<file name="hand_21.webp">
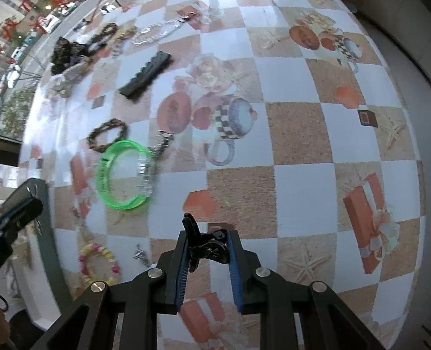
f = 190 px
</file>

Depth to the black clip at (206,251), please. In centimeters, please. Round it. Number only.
11
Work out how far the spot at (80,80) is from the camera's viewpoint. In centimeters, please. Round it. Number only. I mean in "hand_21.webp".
25
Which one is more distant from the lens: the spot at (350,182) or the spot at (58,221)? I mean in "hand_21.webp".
spot at (58,221)
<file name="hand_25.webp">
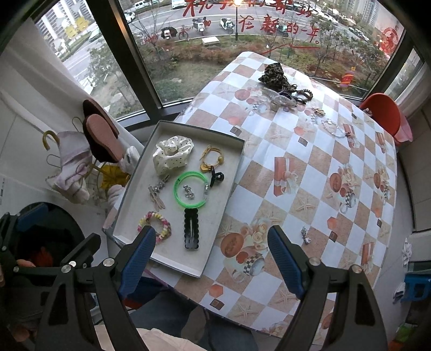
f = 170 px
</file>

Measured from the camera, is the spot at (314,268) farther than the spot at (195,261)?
no
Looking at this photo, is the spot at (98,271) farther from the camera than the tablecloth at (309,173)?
no
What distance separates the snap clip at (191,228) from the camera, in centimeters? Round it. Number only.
32
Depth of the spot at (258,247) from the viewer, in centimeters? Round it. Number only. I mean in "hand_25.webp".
31
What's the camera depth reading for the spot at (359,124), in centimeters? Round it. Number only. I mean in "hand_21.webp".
16
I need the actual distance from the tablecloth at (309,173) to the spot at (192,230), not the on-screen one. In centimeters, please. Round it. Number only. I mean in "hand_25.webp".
30
